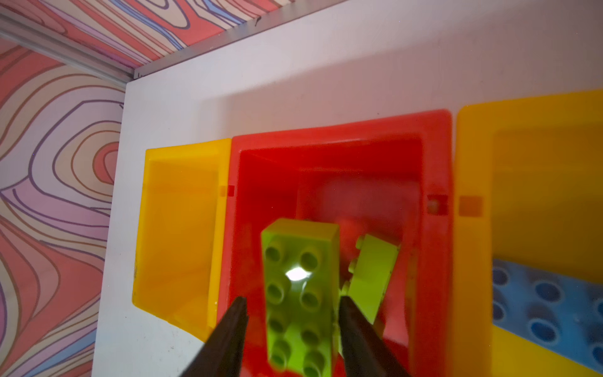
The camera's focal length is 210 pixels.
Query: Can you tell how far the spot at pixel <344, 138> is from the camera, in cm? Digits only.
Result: 10.3
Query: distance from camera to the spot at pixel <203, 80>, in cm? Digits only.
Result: 30.3
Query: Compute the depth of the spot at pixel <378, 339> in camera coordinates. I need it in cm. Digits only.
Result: 6.8
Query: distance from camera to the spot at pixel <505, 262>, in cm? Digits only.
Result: 10.5
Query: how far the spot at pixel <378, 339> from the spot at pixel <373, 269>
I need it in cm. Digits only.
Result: 6.7
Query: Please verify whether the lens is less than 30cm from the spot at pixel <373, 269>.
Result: yes
